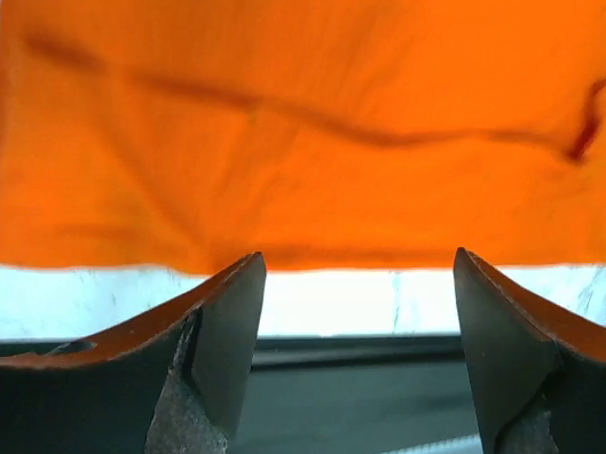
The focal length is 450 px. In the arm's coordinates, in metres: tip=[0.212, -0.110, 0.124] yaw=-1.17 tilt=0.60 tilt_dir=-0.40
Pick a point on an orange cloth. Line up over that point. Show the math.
Orange cloth: at (313, 100)
Spot straight below the gripper: (265, 156)
Error right in the picture ≈ 0.029 m
Error up in the picture ≈ 0.027 m
Picture right, in the arm's axes = (cos(yaw), sin(yaw)) = (cos(-1.17), sin(-1.17)) = (0.390, -0.921)
Picture up, in the arm's axes = (-sin(yaw), cos(yaw)) = (0.921, 0.390)
Move = error right × picture right + error up × picture up = 0.029 × (0.390, -0.921) + 0.027 × (0.921, 0.390) = (0.036, -0.016) m
Target = tip + move = (0.212, -0.110) + (0.036, -0.016) = (0.248, -0.126) m
Length of the move = √(0.036² + (-0.016)²) = 0.039 m
Lined up before moving (within 0.02 m)? 0.039 ≥ 0.02, so no
